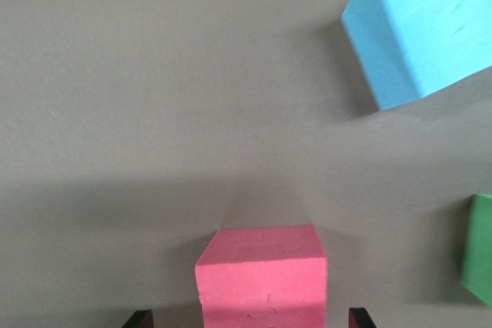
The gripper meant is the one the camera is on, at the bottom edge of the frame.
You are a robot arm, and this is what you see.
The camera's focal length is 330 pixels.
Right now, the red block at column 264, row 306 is 16mm from the gripper tips.
